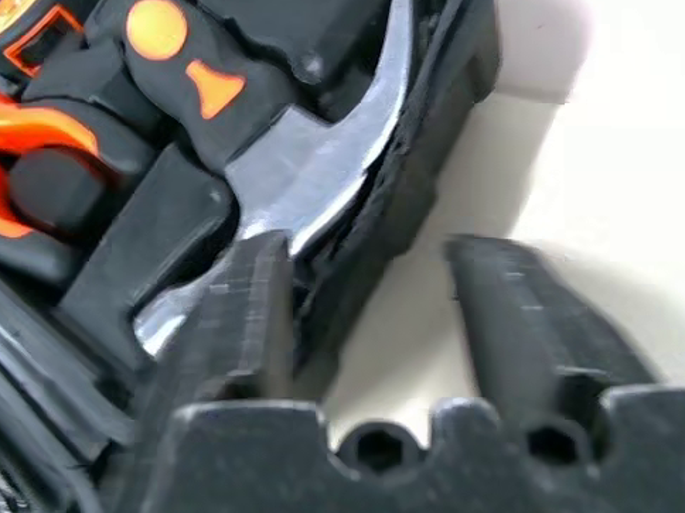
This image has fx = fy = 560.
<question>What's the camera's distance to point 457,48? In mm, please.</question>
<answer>Around 124 mm.</answer>
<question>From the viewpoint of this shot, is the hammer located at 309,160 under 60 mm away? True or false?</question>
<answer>False.</answer>
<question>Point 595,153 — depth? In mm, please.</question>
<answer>Around 131 mm.</answer>
